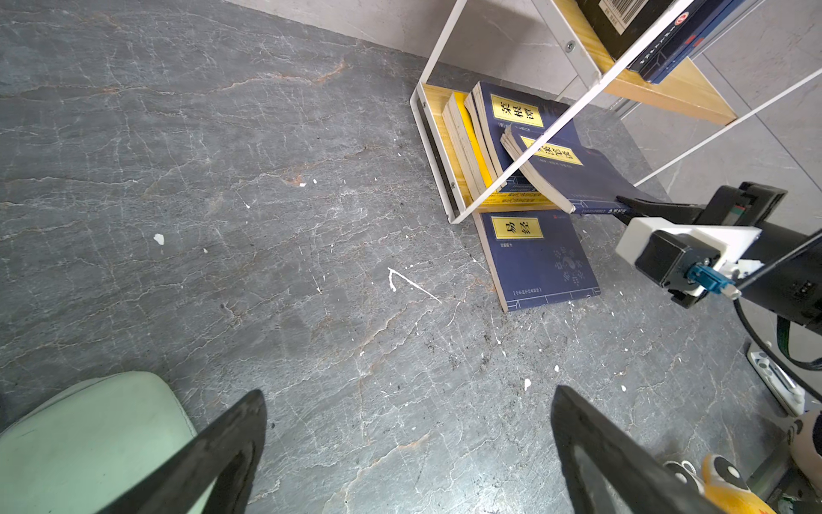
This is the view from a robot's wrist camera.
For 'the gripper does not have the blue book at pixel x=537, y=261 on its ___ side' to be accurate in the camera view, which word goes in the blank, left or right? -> left
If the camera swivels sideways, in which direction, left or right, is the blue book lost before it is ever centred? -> left
